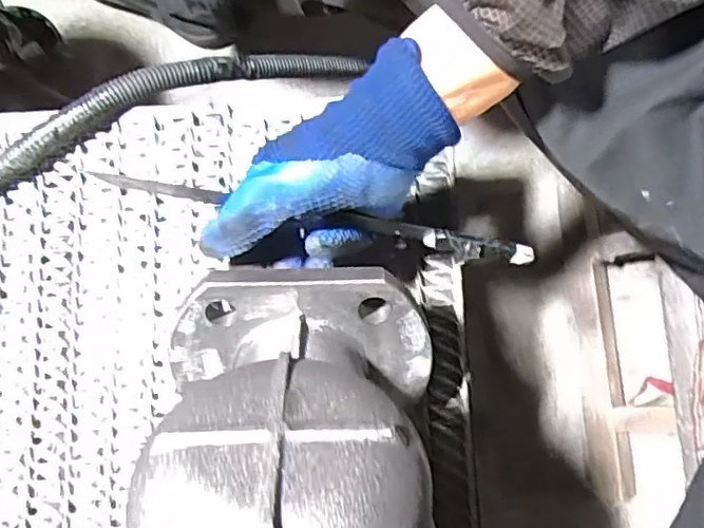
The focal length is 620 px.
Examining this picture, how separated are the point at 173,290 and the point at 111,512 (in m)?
0.162

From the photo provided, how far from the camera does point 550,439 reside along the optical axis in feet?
2.103

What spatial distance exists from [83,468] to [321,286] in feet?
0.782

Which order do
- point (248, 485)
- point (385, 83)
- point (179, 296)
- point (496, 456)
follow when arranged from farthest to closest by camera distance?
point (496, 456), point (179, 296), point (385, 83), point (248, 485)

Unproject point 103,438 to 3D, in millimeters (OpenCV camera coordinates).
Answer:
(-179, 126, 454)

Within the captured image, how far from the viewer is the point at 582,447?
0.634m

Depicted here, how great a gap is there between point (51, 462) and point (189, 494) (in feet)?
0.930

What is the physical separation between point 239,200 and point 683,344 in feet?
1.031

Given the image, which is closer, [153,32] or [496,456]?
[496,456]

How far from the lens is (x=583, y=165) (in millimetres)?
362

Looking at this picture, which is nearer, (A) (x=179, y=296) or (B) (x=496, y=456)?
(A) (x=179, y=296)

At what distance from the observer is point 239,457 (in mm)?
232

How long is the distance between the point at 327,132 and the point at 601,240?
16.10 inches

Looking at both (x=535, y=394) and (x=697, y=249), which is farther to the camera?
(x=535, y=394)

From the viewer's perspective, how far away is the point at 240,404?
255 mm

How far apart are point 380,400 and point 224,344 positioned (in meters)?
0.145

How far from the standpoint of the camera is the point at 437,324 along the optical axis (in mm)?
456

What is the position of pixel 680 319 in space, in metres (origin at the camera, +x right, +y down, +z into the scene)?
(0.227, 0.038, 0.427)

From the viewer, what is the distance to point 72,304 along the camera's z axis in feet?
1.547

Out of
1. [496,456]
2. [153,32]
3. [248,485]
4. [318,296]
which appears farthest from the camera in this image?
[153,32]

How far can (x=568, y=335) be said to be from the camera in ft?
2.112

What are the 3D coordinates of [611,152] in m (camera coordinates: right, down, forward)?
(0.148, -0.064, 0.353)

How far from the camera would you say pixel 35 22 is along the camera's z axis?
0.642m
